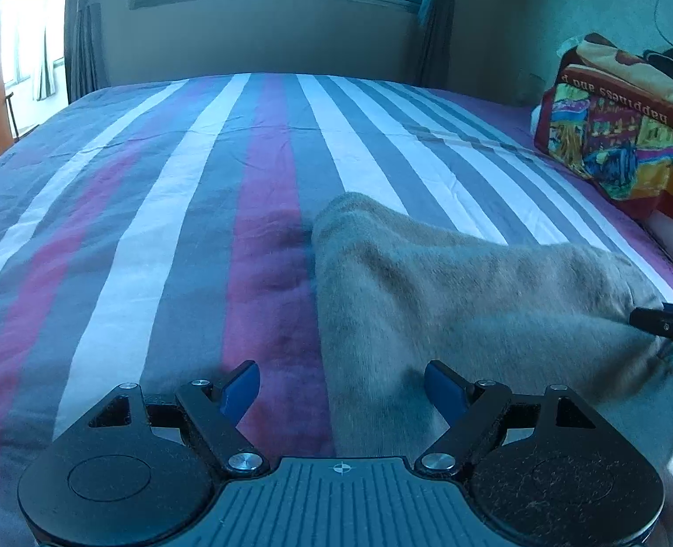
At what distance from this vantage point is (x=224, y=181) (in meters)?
0.380

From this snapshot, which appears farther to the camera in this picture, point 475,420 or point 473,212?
point 473,212

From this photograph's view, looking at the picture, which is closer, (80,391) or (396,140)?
(80,391)

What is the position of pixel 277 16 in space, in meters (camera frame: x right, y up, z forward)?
(-0.309, 1.311, 1.262)

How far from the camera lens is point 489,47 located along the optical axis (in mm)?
1479

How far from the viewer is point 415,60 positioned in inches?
62.26

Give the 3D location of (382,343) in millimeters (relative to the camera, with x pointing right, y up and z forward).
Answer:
(23, -36, 162)

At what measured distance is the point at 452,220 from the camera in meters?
0.373

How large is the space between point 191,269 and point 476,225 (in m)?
0.320

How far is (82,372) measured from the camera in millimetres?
166

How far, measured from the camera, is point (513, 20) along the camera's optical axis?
122.6 centimetres

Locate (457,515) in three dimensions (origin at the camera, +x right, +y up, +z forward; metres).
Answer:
(0.022, -0.043, 0.044)

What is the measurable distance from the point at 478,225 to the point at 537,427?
34.4cm

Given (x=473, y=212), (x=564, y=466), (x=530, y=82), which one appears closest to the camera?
(x=564, y=466)

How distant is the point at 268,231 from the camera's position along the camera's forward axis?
30.4cm

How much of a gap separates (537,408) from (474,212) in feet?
1.179

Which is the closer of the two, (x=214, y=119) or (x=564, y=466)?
(x=564, y=466)

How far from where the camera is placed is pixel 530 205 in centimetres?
43.9

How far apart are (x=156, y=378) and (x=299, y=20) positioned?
1.781 metres

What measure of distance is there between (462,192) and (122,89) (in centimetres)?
119.7

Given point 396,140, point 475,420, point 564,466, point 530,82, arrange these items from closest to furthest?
point 564,466
point 475,420
point 396,140
point 530,82

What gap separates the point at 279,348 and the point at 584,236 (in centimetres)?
47.7

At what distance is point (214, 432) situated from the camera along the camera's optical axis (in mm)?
71
